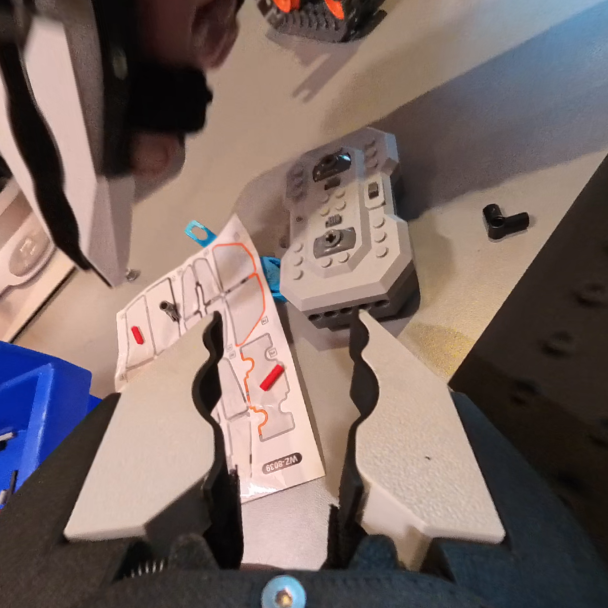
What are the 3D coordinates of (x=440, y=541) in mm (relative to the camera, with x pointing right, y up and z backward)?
(23, -40, -57)

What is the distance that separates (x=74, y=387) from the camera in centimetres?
20.3

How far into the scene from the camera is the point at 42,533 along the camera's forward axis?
0.176 ft

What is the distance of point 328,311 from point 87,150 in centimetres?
11.2

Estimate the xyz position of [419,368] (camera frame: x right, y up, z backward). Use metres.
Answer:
(0.032, -0.019, -0.101)

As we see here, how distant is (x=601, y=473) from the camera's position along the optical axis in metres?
0.107

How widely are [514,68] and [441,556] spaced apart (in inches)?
10.16

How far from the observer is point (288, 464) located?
16.4 cm

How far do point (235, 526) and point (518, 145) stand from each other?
0.238 m

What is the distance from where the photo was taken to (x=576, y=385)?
12.1 centimetres

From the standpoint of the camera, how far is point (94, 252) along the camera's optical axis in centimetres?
16.1

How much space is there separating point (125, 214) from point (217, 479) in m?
0.129

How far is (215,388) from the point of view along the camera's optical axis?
10.3 cm

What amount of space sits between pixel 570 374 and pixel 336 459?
96mm

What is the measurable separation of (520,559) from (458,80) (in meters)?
0.260

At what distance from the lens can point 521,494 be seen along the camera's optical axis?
0.065 metres

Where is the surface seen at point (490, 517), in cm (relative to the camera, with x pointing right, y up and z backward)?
(3.3, -3.8, -6.0)

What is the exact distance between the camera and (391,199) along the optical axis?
0.592 ft
